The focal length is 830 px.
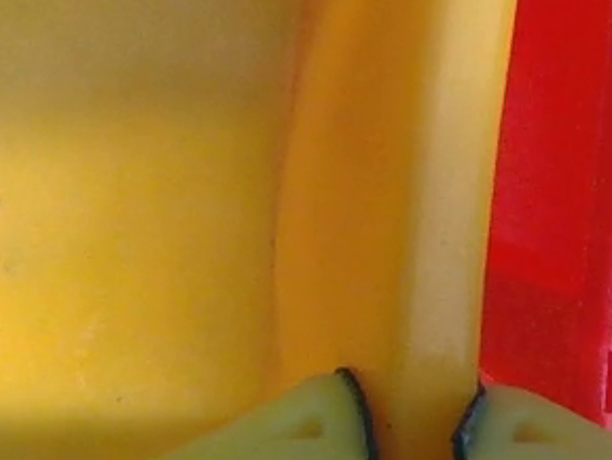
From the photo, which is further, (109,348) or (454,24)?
(109,348)

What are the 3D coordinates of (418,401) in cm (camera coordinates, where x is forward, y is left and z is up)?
(7.9, -1.1, -1.6)

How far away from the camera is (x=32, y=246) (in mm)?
144

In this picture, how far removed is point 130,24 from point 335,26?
0.042 m

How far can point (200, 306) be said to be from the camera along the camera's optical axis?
0.484ft

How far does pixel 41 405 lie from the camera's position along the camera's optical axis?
147 millimetres

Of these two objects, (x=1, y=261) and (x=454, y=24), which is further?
(x=1, y=261)

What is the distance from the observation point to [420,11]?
3.16 inches

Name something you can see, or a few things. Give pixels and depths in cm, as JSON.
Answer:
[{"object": "yellow bin", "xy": [401, 47], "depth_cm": 8.6}]

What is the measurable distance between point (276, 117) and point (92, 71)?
3.2 centimetres

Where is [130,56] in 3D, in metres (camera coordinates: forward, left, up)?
(0.142, 0.030, 0.030)

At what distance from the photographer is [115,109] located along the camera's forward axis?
0.143 metres

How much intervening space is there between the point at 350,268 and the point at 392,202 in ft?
0.052

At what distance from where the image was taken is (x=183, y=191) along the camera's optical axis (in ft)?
0.478

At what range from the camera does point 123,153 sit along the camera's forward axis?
0.472ft

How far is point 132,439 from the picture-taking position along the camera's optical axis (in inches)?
5.85

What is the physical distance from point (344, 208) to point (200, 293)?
0.167ft
